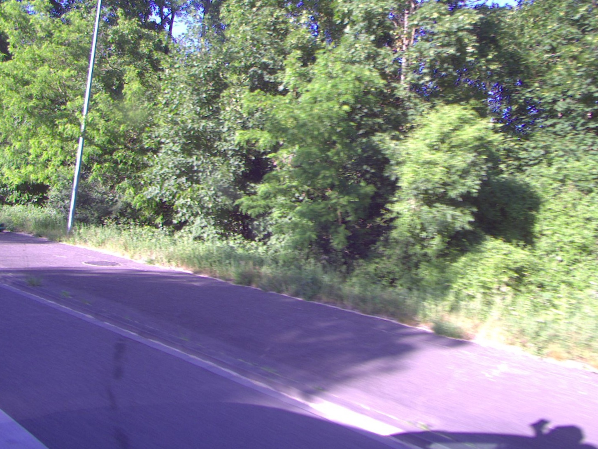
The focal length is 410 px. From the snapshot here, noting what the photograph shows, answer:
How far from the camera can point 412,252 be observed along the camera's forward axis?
818 centimetres

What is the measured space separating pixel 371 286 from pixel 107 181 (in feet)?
45.8

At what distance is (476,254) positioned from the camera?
25.1 feet

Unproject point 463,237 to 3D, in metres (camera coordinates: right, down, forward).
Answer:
(3.76, 0.29, 9.16)

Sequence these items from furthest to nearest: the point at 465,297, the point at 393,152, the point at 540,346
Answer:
1. the point at 393,152
2. the point at 465,297
3. the point at 540,346

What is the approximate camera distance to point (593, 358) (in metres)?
5.40

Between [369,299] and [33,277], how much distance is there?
6.07m

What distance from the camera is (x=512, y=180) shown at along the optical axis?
1103cm

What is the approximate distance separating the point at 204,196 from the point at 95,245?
350cm

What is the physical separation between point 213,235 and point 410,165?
20.1 ft

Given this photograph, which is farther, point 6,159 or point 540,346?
point 6,159

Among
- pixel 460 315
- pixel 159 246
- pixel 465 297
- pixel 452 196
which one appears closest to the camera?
pixel 460 315

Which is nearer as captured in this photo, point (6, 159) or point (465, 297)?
point (465, 297)

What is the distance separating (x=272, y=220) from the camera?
12.3 meters

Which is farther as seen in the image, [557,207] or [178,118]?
[178,118]

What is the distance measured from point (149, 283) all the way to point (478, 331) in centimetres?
607

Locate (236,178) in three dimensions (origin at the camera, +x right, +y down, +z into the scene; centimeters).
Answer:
(-180, -128, 1176)

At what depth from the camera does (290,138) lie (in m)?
8.03

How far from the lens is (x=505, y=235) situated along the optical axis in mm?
9559

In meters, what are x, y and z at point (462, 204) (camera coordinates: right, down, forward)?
(3.29, -0.38, 8.12)

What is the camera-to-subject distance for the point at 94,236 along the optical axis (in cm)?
1230

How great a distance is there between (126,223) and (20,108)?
16.8ft

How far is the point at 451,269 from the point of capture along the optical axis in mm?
7886
